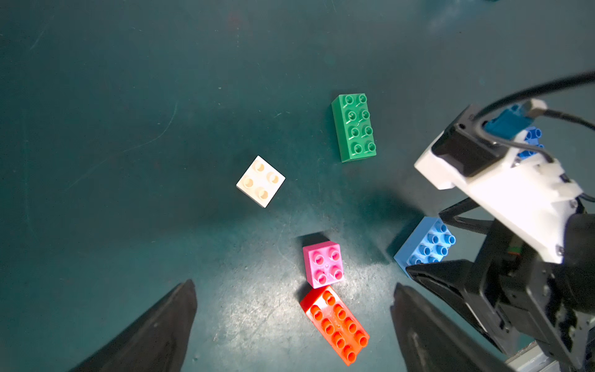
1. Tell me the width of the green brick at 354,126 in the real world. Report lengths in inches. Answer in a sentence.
The physical width of the green brick at 354,126 comes out to 1.4 in.
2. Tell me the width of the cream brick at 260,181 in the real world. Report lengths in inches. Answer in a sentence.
The physical width of the cream brick at 260,181 comes out to 1.2 in.
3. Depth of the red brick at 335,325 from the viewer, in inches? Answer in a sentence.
The red brick at 335,325 is at a depth of 7.4 in.
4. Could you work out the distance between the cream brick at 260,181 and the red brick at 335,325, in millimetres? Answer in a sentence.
The straight-line distance between the cream brick at 260,181 and the red brick at 335,325 is 140 mm.
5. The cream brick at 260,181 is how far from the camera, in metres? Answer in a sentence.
In camera coordinates, the cream brick at 260,181 has a depth of 0.185 m.
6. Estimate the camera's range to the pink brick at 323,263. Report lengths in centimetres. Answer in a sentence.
The camera sees the pink brick at 323,263 at a depth of 18.9 cm.
